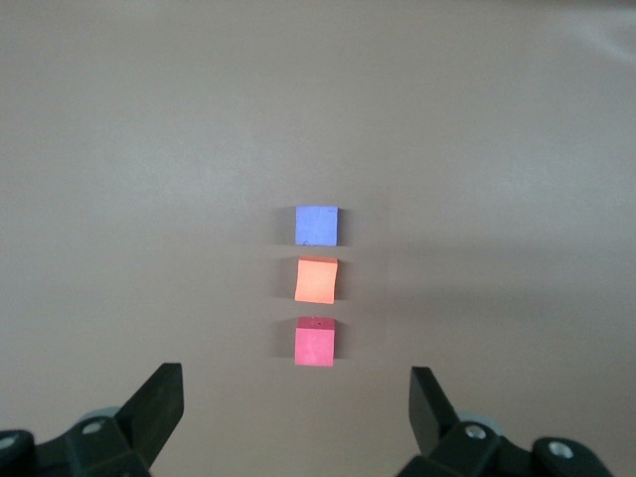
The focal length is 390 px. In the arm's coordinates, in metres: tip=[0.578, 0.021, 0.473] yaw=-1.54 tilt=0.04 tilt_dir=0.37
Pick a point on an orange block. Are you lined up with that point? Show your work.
Orange block: pixel (316, 270)
Going straight down, the gripper lands at: (319, 269)
Offset right in the image ≈ -0.004 m
Offset up in the image ≈ -0.001 m
Image right, in the arm's axes = (cos(yaw), sin(yaw)) = (cos(-1.54), sin(-1.54)) = (0.031, -1.000)
Image up, in the arm's axes = (-sin(yaw), cos(yaw)) = (1.000, 0.031)
Move = offset right · image right + offset up · image up = -0.004 · (0.031, -1.000) + (-0.001) · (1.000, 0.031) = (-0.001, 0.004) m
Target = tip + move = (0.578, 0.021) + (-0.001, 0.004) = (0.577, 0.025) m
Length of the move = √((-0.001)² + 0.004²) = 0.004 m
Lined up (within 0.02 m)? 0.004 < 0.02, so yes
